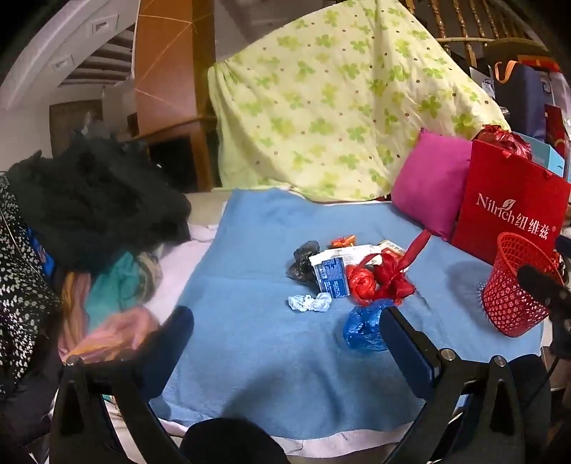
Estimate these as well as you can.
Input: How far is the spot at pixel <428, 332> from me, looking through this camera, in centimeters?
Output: 30.4 cm
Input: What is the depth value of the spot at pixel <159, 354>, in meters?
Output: 0.070 m
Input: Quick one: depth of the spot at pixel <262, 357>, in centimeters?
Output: 32.1 cm
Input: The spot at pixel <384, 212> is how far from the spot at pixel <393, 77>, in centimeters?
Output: 65.9 cm
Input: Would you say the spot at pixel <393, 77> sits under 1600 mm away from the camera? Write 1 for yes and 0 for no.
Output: 1
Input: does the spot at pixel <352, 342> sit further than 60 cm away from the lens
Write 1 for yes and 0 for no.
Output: 0
